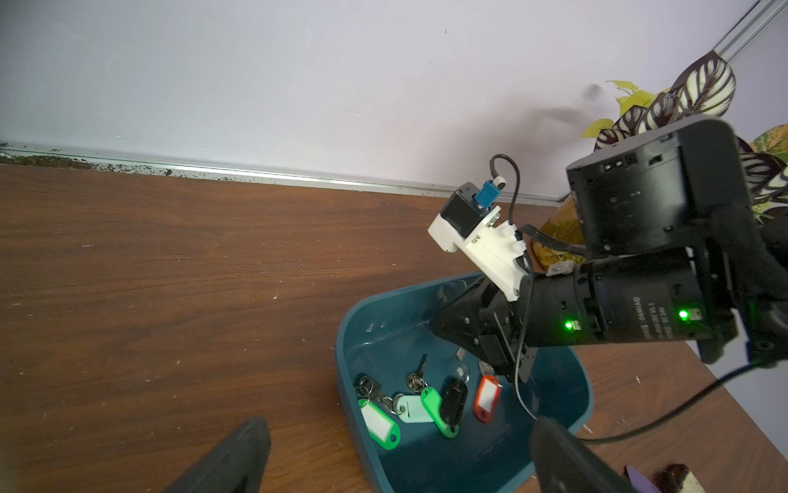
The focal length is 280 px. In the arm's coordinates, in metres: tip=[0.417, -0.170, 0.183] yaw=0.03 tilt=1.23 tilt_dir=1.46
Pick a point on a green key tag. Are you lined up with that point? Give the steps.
Green key tag: pixel (381, 427)
Where the gripper would land if lowered vertically: (319, 485)
Gap right in the image ~ 0.047 m
Gap up in the image ~ 0.041 m
Image right, in the arm's axes = (cos(yaw), sin(yaw)) = (cos(0.03), sin(0.03)) = (1.000, 0.030)
Image up, in the arm's axes = (-sin(yaw), cos(yaw)) = (-0.030, 1.000)
Move = gap right * image right + gap up * image up = 0.047 * (1.000, 0.030) + 0.041 * (-0.030, 1.000) = (0.046, 0.042) m
New position = tip + move = (0.417, -0.170) + (0.046, 0.042) = (0.463, -0.128) m
Distance to move = sqrt(0.046**2 + 0.042**2) = 0.062 m
Lined up (within 0.02 m)? 0.062 >= 0.02, so no
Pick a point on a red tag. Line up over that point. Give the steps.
Red tag: pixel (488, 392)
Where the gripper would land if lowered vertically: (319, 485)
Gap right in the image ~ 0.170 m
Gap up in the image ~ 0.081 m
Image right, in the arm's axes = (cos(yaw), sin(yaw)) = (cos(0.03), sin(0.03)) = (1.000, 0.030)
Image up, in the arm's axes = (-sin(yaw), cos(yaw)) = (-0.030, 1.000)
Move = gap right * image right + gap up * image up = 0.170 * (1.000, 0.030) + 0.081 * (-0.030, 1.000) = (0.168, 0.086) m
New position = tip + move = (0.417, -0.170) + (0.168, 0.086) = (0.585, -0.084) m
Distance to move = sqrt(0.168**2 + 0.086**2) = 0.189 m
Lined up before the move (within 0.02 m)? 0.189 >= 0.02, so no
